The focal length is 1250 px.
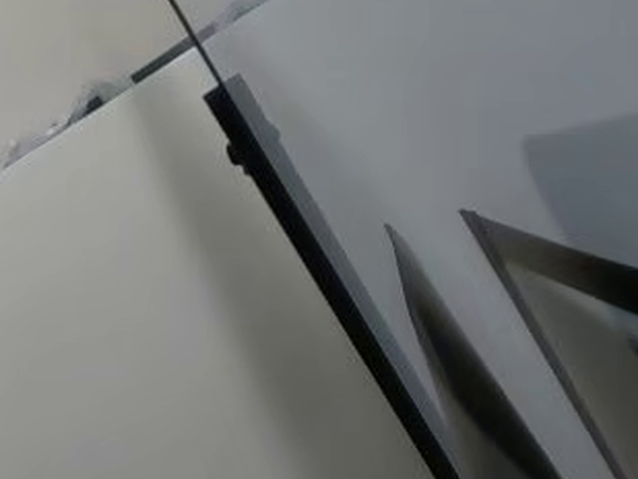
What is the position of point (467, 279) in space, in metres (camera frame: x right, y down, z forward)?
(0.054, 0.015, 0.461)

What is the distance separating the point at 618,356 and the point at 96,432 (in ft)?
2.47

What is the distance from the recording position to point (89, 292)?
1.03 m

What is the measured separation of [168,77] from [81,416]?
289 mm

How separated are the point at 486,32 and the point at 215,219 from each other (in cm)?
75.3

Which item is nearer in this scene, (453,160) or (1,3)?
(453,160)

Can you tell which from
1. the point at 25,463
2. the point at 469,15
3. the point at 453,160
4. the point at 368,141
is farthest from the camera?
the point at 25,463

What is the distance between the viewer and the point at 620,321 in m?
0.32

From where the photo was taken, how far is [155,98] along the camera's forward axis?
1.03m

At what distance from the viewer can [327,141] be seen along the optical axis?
0.59m

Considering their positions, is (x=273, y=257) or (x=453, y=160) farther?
(x=273, y=257)

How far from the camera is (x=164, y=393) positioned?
103.2 cm

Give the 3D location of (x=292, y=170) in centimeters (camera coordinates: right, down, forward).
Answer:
(-1.7, -4.3, 78.9)

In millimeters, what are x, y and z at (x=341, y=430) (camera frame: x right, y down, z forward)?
(20, 160, 1043)

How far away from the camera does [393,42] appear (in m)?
0.37

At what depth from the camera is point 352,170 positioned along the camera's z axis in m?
0.57

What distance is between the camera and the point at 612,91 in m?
0.24

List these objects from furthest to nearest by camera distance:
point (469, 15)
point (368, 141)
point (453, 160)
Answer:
1. point (368, 141)
2. point (453, 160)
3. point (469, 15)

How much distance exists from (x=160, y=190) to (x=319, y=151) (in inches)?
16.26

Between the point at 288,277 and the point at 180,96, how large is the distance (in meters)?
0.17

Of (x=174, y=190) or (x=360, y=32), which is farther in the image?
(x=174, y=190)

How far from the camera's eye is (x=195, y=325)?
1033 millimetres
